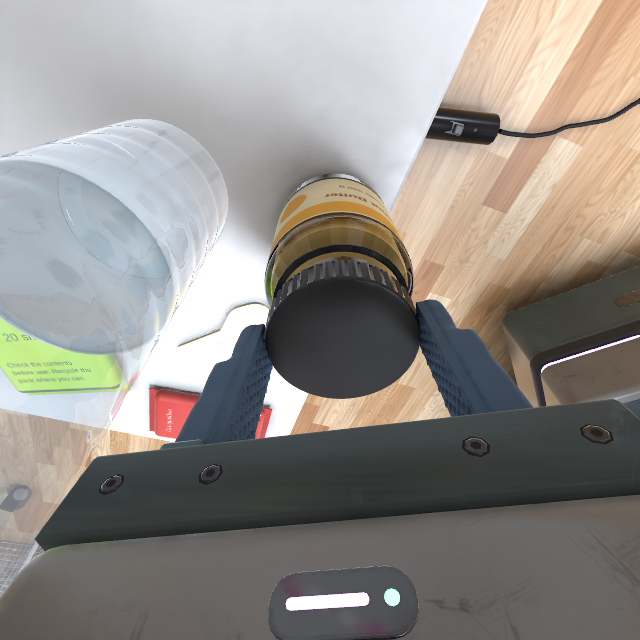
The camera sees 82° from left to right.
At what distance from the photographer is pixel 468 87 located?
0.48 metres

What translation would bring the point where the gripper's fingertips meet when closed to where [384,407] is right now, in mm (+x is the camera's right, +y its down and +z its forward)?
(137, 194, 667)

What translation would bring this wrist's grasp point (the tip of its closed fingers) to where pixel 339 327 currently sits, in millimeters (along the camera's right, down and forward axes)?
(-2, -2, -14)

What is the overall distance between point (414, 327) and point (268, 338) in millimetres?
61

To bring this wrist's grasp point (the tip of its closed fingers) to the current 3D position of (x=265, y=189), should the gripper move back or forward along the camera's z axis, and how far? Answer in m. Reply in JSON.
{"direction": "forward", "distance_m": 0.086}

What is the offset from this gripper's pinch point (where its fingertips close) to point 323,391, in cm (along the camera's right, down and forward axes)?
(-0.8, 2.8, 0.7)

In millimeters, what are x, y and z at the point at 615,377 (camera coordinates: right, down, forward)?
(383, 75, 472)

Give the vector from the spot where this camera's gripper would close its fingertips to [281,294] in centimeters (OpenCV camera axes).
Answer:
(-2.5, -1.6, -1.6)

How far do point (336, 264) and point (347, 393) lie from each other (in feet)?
0.21

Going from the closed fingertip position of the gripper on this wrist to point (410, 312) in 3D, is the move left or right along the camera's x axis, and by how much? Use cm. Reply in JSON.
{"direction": "right", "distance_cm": 2.6}

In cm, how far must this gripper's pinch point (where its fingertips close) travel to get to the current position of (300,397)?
21.8

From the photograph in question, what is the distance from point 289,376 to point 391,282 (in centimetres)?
6.2

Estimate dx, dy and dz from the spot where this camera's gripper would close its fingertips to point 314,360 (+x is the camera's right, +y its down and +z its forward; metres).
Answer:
(-0.012, 0.012, -0.004)

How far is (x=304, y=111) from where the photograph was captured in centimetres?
22.3

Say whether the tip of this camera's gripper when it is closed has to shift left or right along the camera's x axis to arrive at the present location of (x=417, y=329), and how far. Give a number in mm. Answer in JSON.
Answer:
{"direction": "right", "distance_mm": 30}

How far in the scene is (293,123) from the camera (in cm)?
22.7

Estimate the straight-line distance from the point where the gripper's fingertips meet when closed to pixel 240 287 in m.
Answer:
0.15

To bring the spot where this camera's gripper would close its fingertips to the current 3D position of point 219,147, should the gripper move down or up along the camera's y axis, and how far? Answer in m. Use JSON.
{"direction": "up", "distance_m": 0.117}

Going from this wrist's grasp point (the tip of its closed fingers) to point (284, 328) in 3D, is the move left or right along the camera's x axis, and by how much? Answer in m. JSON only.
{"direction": "left", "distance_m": 0.024}

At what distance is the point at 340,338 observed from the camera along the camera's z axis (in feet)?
0.50
